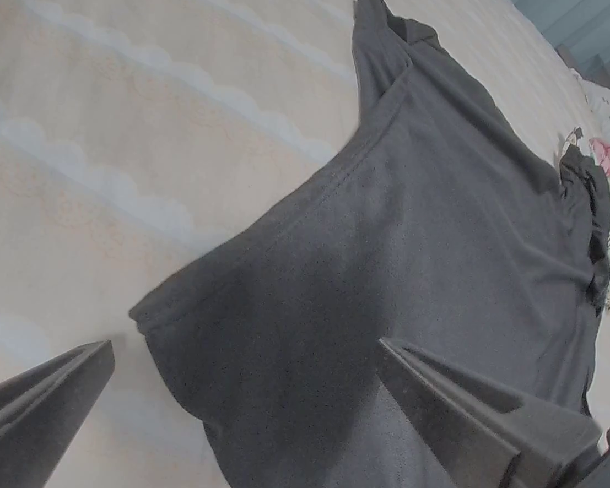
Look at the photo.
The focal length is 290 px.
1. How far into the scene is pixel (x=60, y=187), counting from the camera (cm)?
9.3 cm
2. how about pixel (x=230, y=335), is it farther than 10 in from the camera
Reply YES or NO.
NO
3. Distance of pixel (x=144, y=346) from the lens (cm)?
10.0 cm
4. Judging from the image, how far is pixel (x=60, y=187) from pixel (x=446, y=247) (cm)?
21.6 cm
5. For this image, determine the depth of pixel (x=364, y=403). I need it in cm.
13.6 cm
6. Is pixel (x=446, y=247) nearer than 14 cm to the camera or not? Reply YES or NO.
NO
